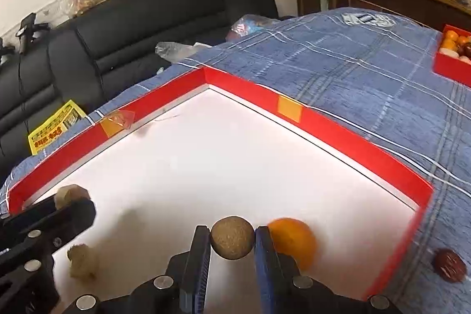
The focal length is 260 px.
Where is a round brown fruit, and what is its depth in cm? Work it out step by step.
Position in the image: (233, 237)
Endpoints: (231, 216), (234, 260)
Size in the image = √((234 − 231)² + (260 − 216)²) = 44 px
Physical size ≈ 2.0 cm
Depth = focal length × physical size / size in the image = 260 × 2.0 / 44 = 11.8 cm
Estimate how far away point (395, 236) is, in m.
0.140
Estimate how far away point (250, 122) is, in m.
0.234
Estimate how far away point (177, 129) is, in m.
0.246
